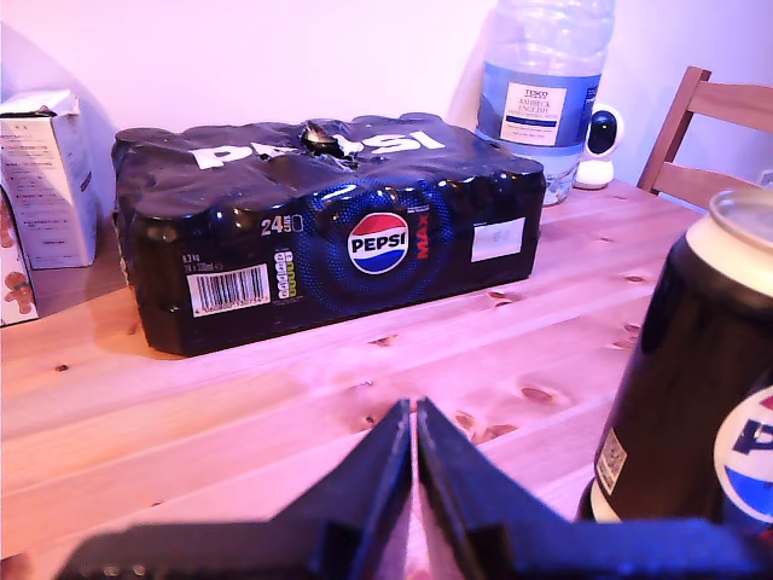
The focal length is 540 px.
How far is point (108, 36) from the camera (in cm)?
55.2
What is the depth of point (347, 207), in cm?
45.2
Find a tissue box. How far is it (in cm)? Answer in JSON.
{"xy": [46, 172], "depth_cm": 49.7}
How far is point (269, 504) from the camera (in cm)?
32.8
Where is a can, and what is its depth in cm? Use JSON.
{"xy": [685, 447], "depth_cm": 16.4}
